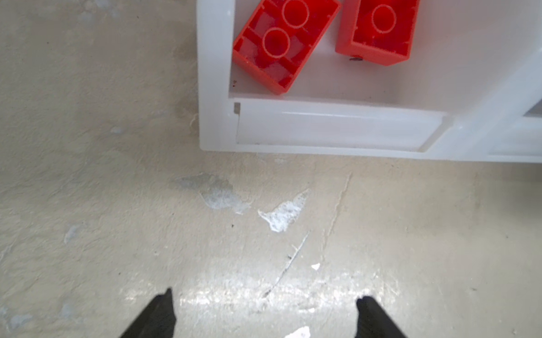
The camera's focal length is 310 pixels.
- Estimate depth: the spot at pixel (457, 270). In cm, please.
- about 20cm
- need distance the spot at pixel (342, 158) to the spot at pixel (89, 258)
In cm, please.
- about 14cm
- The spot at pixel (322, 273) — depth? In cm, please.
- about 18cm
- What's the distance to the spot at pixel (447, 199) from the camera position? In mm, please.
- about 189mm
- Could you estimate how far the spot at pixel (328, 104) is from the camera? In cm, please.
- about 12cm
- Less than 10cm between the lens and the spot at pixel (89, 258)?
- nope
